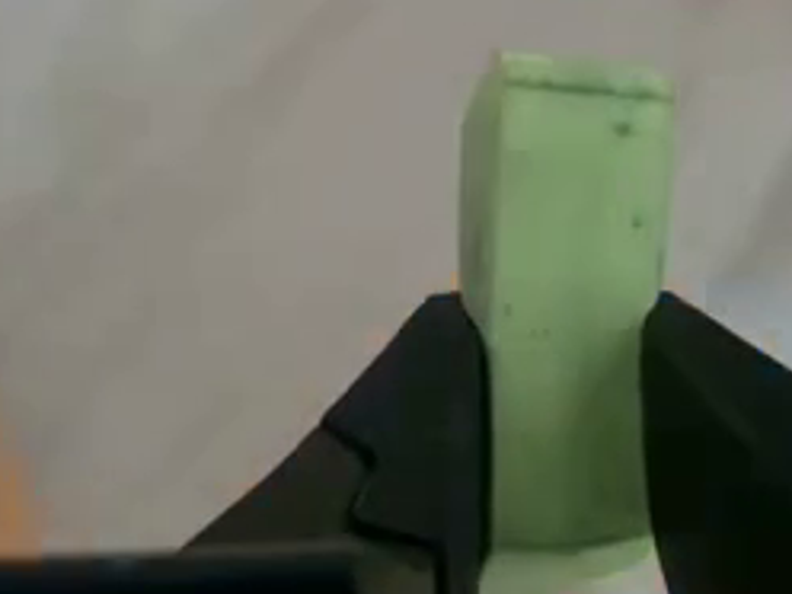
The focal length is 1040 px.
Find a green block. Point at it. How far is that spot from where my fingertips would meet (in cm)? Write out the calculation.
Where the fingertips would meet: pixel (554, 328), depth ≈ 11.0 cm
Green block: pixel (566, 119), depth ≈ 9.7 cm
Ahead = object depth - fingertip depth = 9.7 - 11.0 = -1.3 cm
Right of the fingertips ≈ 0.0 cm
Down from the fingertips ≈ -2.2 cm
Total distance = √(ahead² + right² + down²) = √((-1.3)² + 0.0² + (-2.2)²) = 2.6 cm
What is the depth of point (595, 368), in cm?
9.5
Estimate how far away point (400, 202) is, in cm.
21.8
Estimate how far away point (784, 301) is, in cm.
29.1
